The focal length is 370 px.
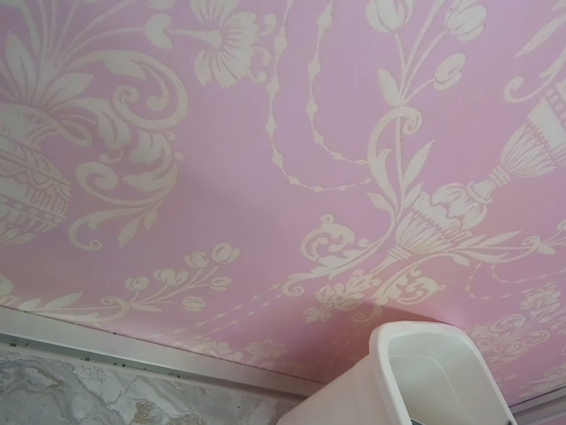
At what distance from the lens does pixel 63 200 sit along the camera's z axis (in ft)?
0.88

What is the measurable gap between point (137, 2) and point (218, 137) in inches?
3.01

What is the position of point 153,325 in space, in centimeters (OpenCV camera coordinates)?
(-12.6, 10.5, 37.7)

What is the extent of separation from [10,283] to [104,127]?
6.82 inches

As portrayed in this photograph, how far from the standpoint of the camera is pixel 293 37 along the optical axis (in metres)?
0.20

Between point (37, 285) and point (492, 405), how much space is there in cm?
48.5

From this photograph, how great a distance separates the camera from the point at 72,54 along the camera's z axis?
205 mm

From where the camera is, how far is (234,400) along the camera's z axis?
39.8 centimetres

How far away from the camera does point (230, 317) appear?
14.96 inches

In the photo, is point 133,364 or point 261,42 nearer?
point 261,42

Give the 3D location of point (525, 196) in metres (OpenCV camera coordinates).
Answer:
(0.204, -0.012, 0.298)

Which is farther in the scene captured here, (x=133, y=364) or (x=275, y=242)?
(x=133, y=364)

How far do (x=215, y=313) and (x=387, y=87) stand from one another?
25.5cm

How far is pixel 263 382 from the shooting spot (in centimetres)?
44.8

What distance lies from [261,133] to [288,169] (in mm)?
32

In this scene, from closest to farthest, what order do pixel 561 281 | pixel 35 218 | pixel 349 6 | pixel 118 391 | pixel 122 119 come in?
pixel 349 6
pixel 122 119
pixel 35 218
pixel 118 391
pixel 561 281

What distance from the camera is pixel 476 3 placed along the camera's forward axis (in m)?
0.20

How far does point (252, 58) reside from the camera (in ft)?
0.69

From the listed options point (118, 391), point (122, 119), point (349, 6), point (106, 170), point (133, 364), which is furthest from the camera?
point (133, 364)

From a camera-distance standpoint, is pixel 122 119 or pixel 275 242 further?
pixel 275 242

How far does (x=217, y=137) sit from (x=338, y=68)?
0.272ft

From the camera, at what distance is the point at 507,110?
241 millimetres

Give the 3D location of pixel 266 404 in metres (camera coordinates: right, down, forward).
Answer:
(-0.017, 0.205, 0.421)
